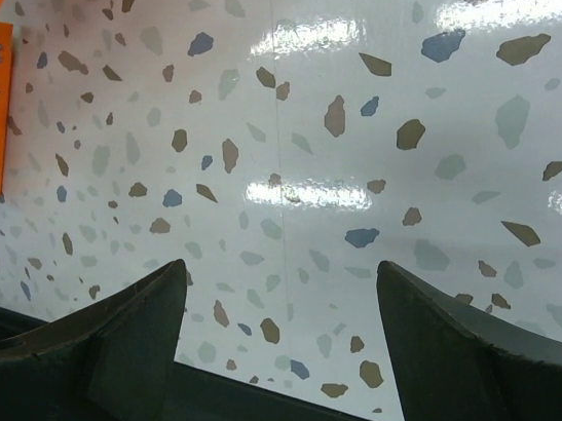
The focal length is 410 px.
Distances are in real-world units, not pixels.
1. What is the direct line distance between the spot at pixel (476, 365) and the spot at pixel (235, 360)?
24.7cm
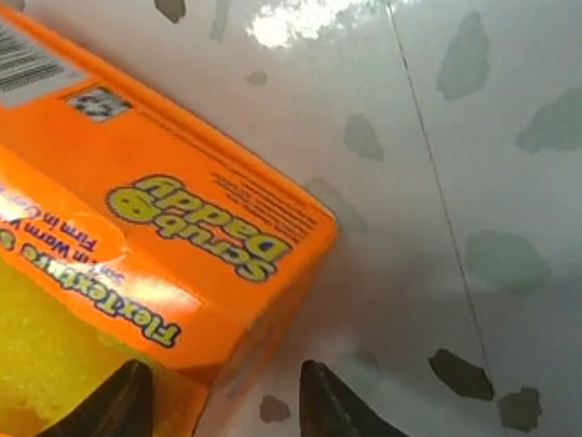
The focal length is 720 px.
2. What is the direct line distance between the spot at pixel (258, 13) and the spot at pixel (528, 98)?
5.4cm
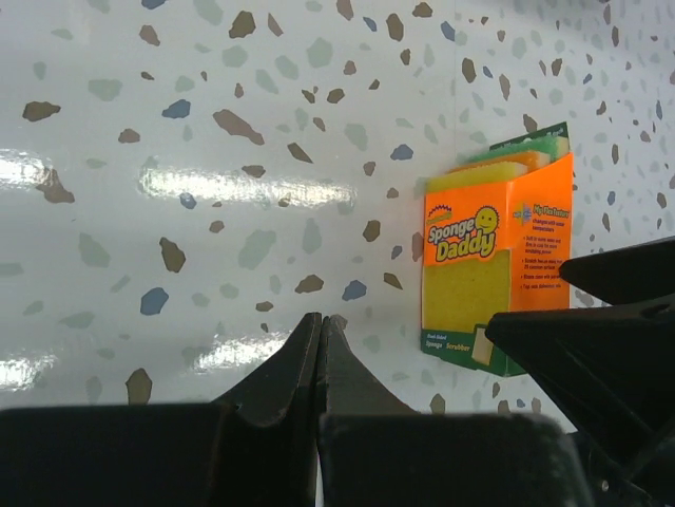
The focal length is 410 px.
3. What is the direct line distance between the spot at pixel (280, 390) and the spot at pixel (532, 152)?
22.7cm
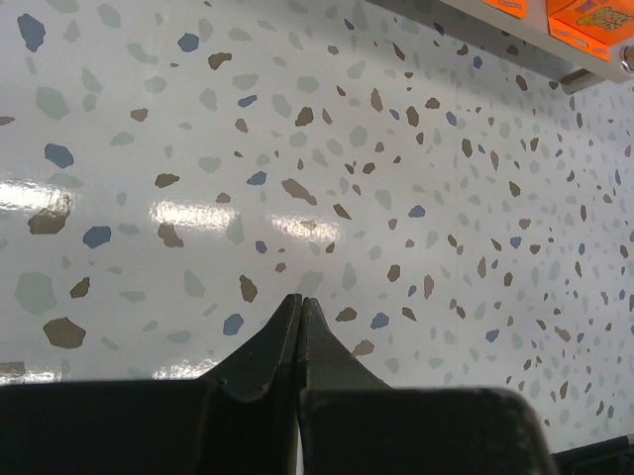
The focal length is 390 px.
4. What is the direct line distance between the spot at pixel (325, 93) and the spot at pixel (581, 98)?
37.9cm
